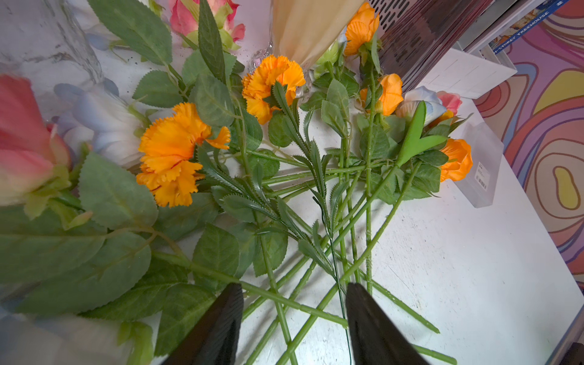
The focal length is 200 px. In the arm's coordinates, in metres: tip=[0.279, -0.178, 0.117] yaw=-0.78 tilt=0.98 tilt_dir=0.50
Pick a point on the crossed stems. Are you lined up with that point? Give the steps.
Crossed stems: pixel (284, 303)
Spot straight below the gripper: (255, 291)
Offset right in the image ≈ 0.026 m
Offset up in the image ≈ -0.008 m
Image right, in the arm's axes = (cos(yaw), sin(yaw)) = (cos(-0.78), sin(-0.78)) = (0.711, -0.703)
Image up, in the arm's axes = (-sin(yaw), cos(yaw)) = (0.703, 0.711)
Move = offset right × image right + offset up × image up = 0.026 × (0.711, -0.703) + (-0.008) × (0.703, 0.711) = (0.013, -0.024) m
New position = tip + move = (0.279, -0.178) + (0.013, -0.024) = (0.292, -0.202) m
Length of the move = √(0.013² + (-0.024)²) = 0.027 m
Lined up (within 0.02 m)? 0.027 ≥ 0.02, so no
